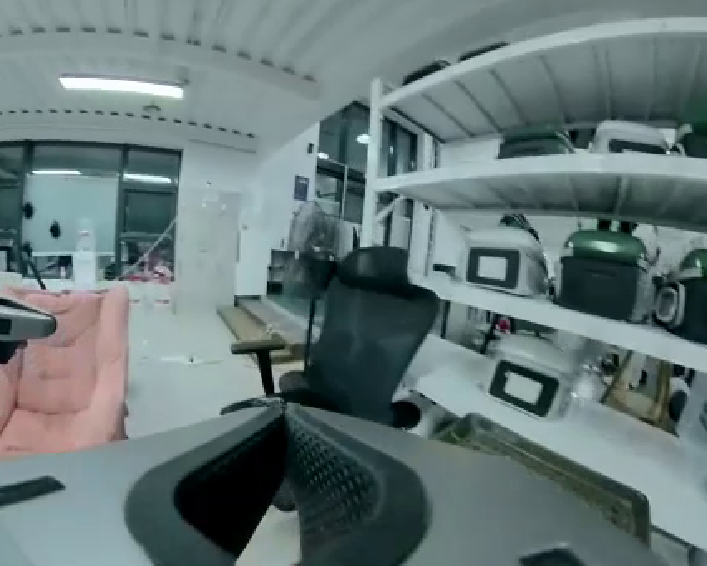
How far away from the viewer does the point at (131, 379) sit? 1340 mm
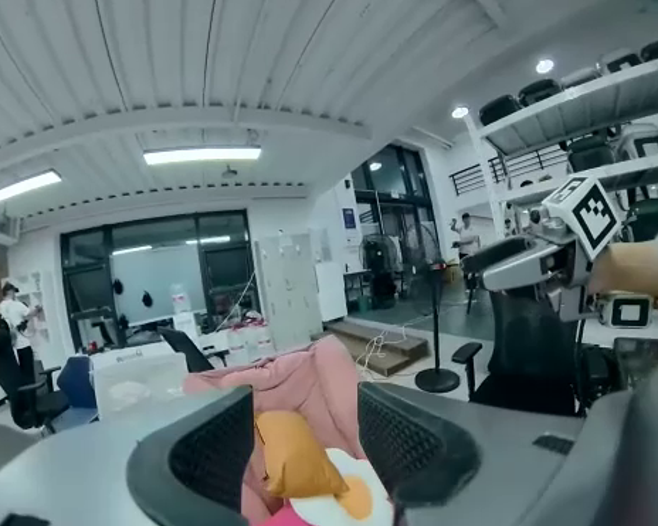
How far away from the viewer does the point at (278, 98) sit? 1809 mm
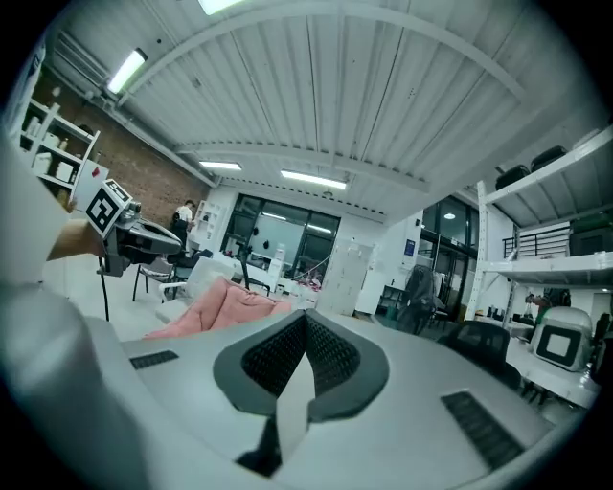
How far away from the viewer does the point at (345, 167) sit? 2070 mm
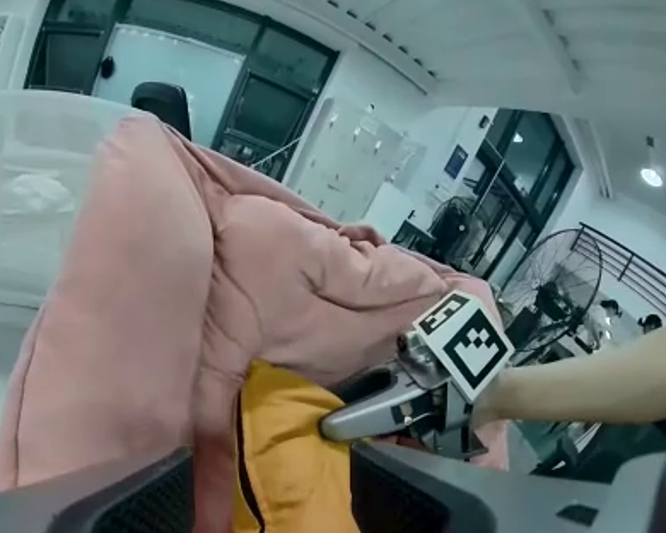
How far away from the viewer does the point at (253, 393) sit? 232 mm
